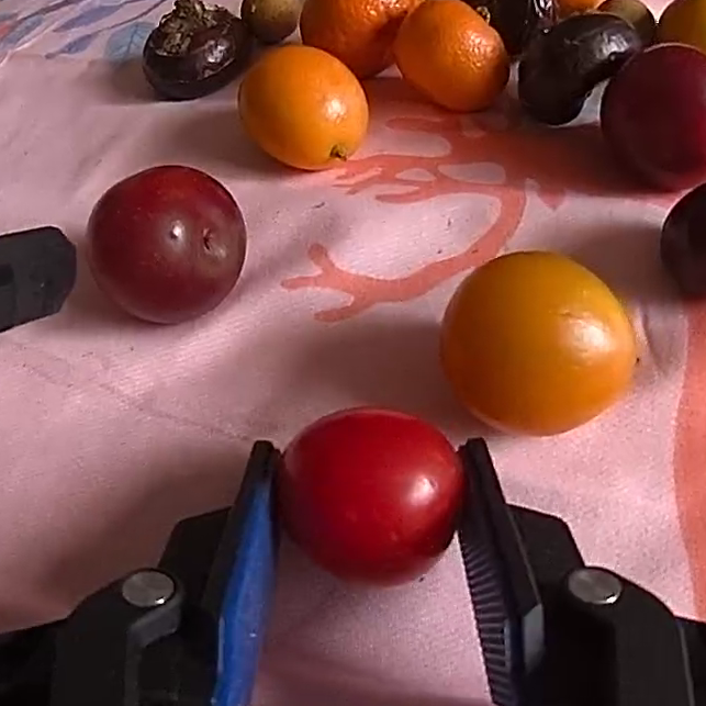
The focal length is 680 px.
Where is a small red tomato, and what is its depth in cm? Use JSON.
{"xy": [368, 492], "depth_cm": 9.9}
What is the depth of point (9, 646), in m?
0.066
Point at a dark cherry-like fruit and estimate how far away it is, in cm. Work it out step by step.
Location: (166, 244)
Edges: (165, 166), (165, 323)
Size in the image = 323 - 166 = 157 px
Physical size: about 3.7 cm
Depth = focal length * physical size / size in the image = 680 * 3.7 / 157 = 16.0 cm
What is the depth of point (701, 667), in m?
0.065
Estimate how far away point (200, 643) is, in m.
0.068
